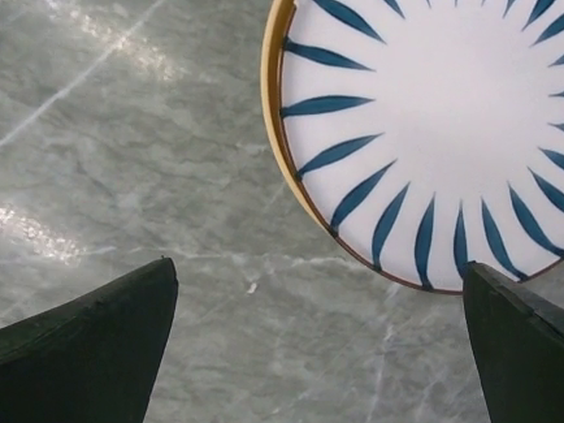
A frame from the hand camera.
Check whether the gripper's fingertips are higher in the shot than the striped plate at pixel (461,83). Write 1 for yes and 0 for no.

0

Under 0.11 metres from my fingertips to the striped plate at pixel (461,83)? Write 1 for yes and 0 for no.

0

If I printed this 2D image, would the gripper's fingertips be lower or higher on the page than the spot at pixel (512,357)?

higher

